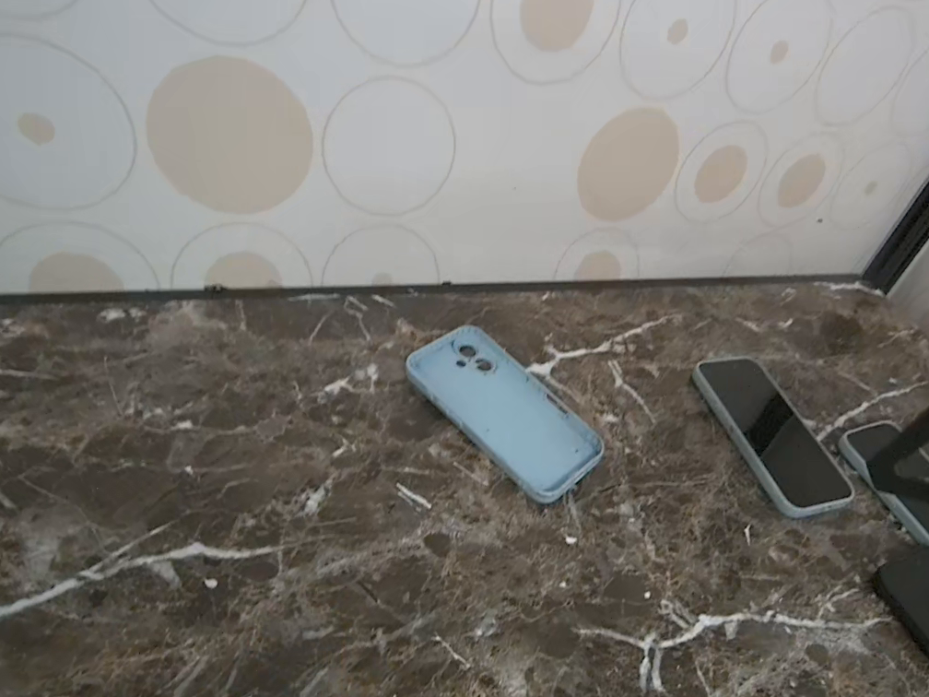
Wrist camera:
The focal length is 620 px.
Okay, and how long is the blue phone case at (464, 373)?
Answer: 15.1cm
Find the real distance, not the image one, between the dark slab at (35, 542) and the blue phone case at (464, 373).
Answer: 26.8cm
